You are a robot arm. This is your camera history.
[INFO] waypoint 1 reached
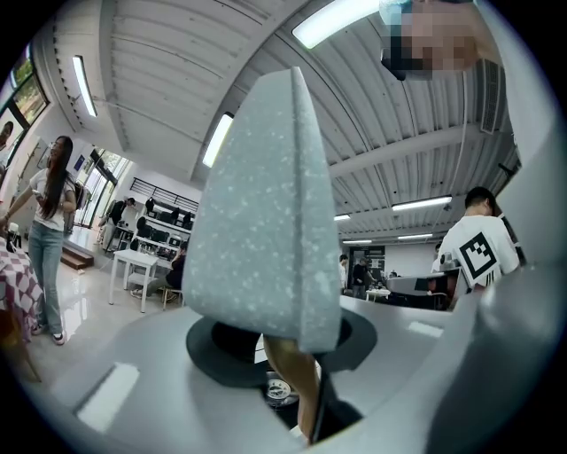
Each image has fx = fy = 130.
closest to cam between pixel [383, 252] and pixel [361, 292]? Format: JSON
{"result": "pixel [361, 292]"}
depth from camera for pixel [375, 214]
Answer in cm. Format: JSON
{"result_cm": 343}
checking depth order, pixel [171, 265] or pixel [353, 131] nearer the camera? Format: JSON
{"result": "pixel [353, 131]"}
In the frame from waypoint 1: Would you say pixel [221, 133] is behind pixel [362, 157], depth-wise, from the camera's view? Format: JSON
{"result": false}
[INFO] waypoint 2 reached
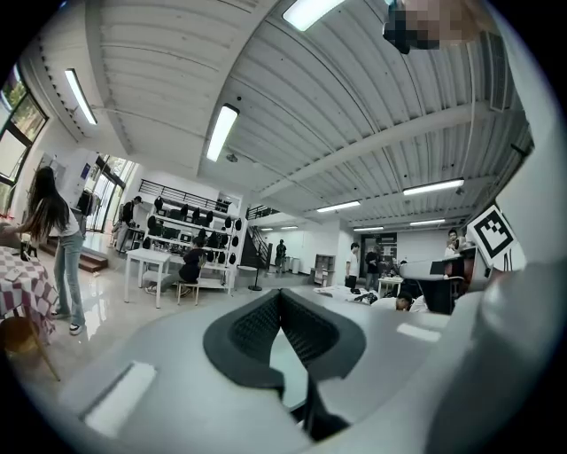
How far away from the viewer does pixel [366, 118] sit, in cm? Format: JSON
{"result_cm": 131}
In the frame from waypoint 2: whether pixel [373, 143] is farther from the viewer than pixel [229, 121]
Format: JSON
{"result": true}
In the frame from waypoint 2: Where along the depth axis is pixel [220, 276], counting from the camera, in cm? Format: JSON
{"result_cm": 362}
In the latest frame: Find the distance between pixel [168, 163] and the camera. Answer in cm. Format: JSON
{"result_cm": 265}
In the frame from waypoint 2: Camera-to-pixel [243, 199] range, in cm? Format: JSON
{"result_cm": 391}
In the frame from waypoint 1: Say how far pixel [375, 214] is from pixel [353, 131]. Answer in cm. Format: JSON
{"result_cm": 280}
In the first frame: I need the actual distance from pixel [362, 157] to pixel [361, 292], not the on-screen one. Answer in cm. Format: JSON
{"result_cm": 366}
